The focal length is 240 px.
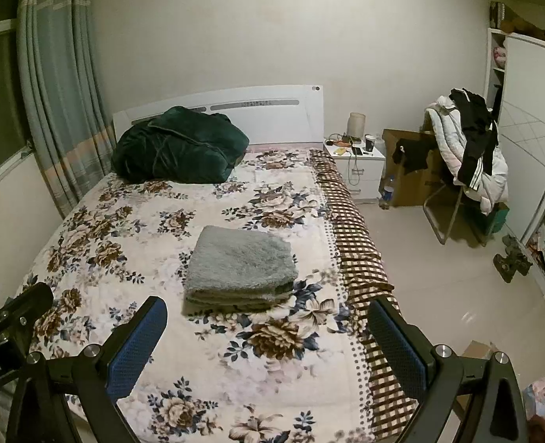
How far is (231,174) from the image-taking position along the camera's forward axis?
4.715ft

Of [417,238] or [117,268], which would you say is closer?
[117,268]

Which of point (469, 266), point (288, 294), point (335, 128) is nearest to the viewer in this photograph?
point (288, 294)

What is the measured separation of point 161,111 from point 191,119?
0.577 m

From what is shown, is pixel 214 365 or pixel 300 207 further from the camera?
pixel 300 207

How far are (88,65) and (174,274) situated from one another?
1.996m

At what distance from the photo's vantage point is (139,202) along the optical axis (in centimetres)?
120.5

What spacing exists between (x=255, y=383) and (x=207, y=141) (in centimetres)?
144.4

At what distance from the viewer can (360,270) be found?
774 mm

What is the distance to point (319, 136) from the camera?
1.997m

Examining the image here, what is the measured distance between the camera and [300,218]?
3.443ft

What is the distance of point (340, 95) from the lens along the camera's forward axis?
1852 mm

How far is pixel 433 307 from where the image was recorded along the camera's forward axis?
1.172 meters

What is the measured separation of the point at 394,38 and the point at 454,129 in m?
0.962

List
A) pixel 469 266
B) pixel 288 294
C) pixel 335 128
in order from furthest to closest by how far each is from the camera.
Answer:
pixel 335 128
pixel 469 266
pixel 288 294

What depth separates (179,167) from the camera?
145.1 centimetres

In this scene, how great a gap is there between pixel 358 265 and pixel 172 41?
216.3 centimetres

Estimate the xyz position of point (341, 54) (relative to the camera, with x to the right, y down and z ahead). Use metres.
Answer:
(0.585, -1.396, 1.629)

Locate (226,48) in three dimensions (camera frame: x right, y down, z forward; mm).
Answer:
(-367, -1426, 1606)

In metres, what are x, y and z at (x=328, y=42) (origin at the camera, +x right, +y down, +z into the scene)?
(0.468, -1.479, 1.568)

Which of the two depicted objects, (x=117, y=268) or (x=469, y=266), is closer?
(x=117, y=268)

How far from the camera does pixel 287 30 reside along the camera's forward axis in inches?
59.78

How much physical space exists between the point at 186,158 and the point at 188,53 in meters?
1.037
